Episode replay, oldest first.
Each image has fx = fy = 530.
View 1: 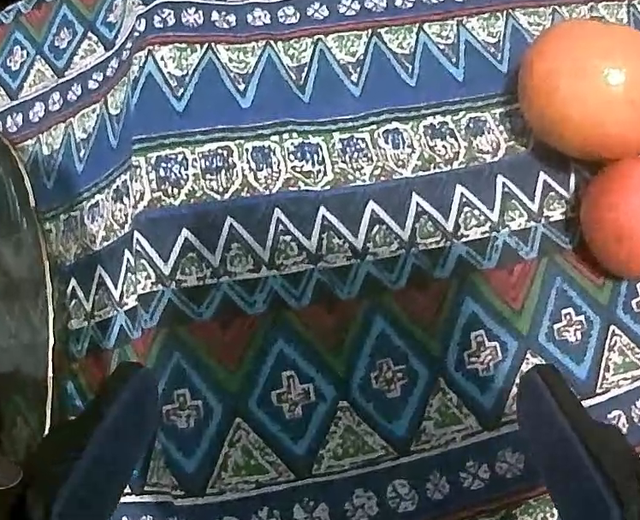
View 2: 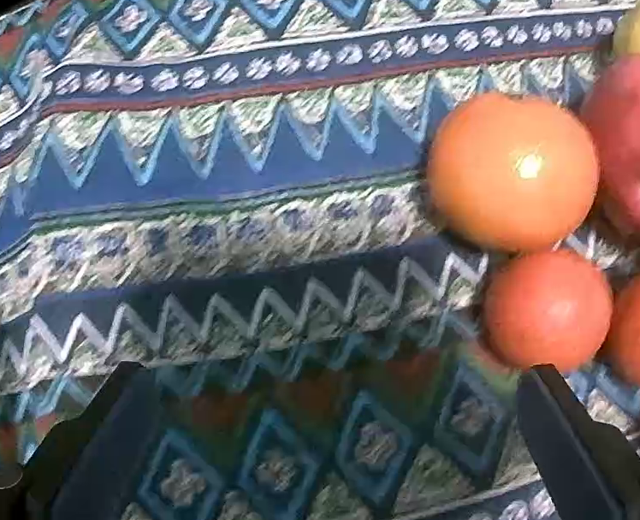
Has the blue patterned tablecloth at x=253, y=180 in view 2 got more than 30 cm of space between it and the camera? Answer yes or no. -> no
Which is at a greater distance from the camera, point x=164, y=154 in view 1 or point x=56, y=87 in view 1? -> point x=56, y=87 in view 1
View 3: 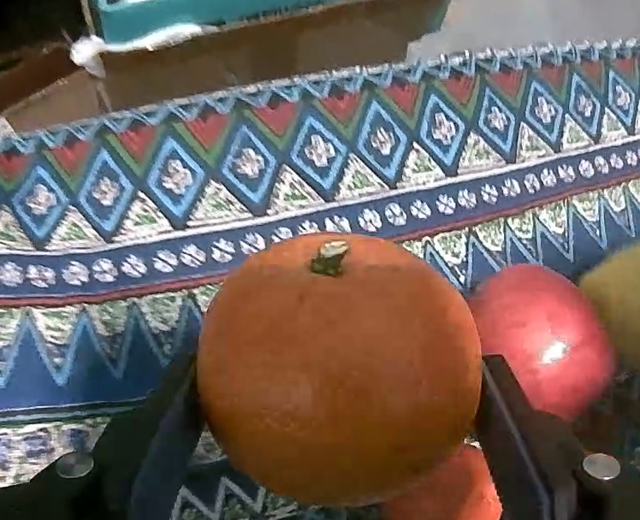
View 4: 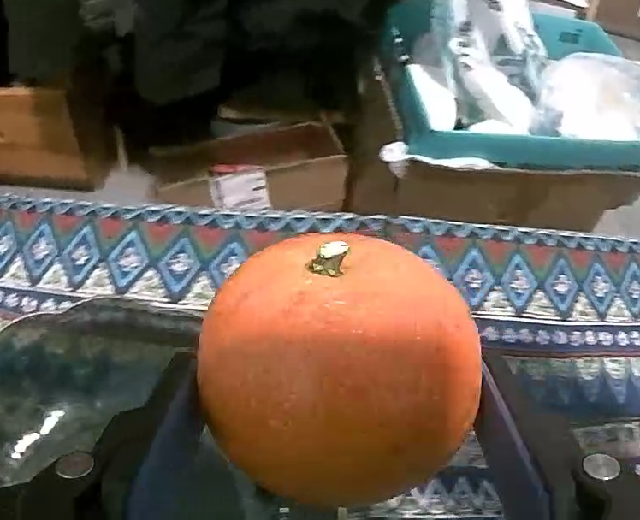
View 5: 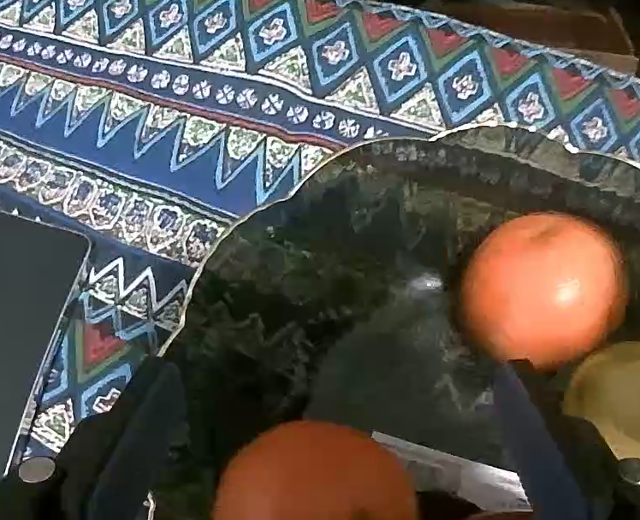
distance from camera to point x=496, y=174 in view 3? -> roughly 28.0 cm
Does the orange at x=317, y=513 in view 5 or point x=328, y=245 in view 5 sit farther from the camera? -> point x=328, y=245 in view 5
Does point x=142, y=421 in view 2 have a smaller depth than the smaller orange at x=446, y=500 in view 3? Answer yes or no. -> yes
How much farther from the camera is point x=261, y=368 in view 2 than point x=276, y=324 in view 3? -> 9.0 cm
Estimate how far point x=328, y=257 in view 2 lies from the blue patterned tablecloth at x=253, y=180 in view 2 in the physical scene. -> roughly 4.4 cm
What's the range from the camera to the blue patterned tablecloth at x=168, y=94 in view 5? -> roughly 26.8 cm
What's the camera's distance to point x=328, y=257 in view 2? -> roughly 20.2 cm
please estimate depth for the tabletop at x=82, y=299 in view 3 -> roughly 21.8 cm
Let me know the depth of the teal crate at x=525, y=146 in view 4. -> roughly 50.8 cm
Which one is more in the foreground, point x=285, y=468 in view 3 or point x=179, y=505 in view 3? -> point x=285, y=468 in view 3
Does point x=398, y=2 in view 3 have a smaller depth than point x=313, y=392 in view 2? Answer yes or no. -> no
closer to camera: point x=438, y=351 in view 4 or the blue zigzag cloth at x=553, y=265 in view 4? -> point x=438, y=351 in view 4
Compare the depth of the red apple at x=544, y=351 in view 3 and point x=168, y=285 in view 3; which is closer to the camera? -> the red apple at x=544, y=351 in view 3
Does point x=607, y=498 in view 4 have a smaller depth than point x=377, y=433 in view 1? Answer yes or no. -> yes
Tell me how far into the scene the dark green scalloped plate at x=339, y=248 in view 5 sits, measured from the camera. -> roughly 23.3 cm
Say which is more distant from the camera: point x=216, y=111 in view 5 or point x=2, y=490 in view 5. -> point x=216, y=111 in view 5
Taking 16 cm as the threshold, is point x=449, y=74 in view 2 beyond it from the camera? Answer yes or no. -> yes
